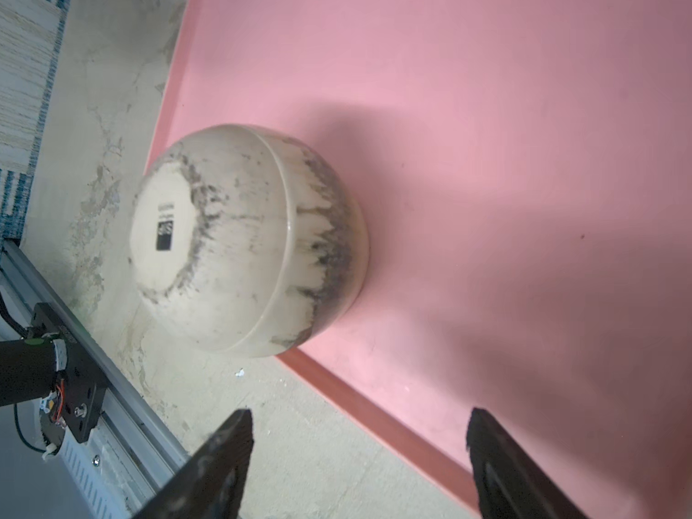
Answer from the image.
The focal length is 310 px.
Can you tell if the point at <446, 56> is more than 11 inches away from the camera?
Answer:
no
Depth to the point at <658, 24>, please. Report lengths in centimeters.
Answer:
11.0 centimeters
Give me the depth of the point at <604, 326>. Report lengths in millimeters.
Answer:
115 millimeters
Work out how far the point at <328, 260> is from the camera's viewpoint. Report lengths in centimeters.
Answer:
12.1 centimeters
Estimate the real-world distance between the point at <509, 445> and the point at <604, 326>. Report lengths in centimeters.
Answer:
7.4 centimeters
